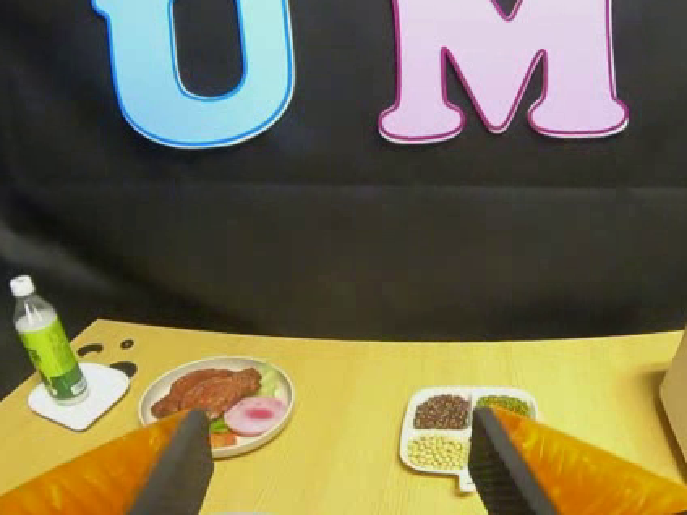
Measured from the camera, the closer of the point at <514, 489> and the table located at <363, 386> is the point at <514, 489>.
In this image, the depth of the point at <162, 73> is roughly twenty-eight inches.
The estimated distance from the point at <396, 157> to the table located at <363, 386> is fourteen inches.
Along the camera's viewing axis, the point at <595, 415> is twenty-three inches out.
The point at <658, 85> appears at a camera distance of twenty-four inches.
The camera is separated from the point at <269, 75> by twenty-seven inches.
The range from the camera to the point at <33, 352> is twenty-four inches.
